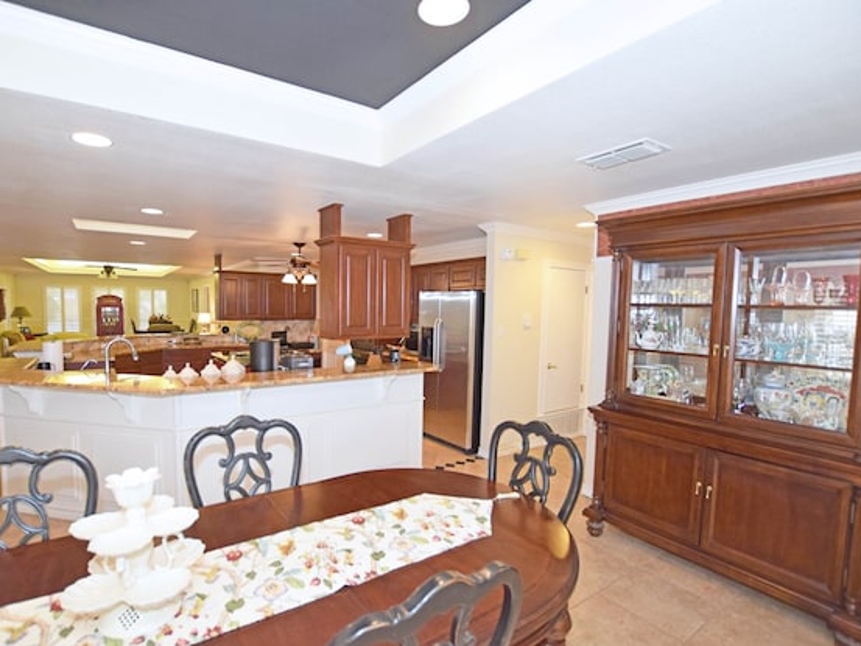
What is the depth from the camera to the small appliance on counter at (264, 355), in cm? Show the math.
Edges: (263, 338), (263, 372)
Actual size parallel to the image plane ≈ 26.0 cm
Size in pixels = 372 − 338 = 34 px
Focal length ≈ 440 px
Depth = focal length × actual size / size in pixels = 440 × 26.0 / 34 = 336.5 cm
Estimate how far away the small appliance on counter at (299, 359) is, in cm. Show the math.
Edges: (279, 360), (314, 360)
Actual size parallel to the image plane ≈ 27.8 cm
Size in pixels = 314 − 279 = 35 px
Depth = focal length × actual size / size in pixels = 440 × 27.8 / 35 = 349.5 cm
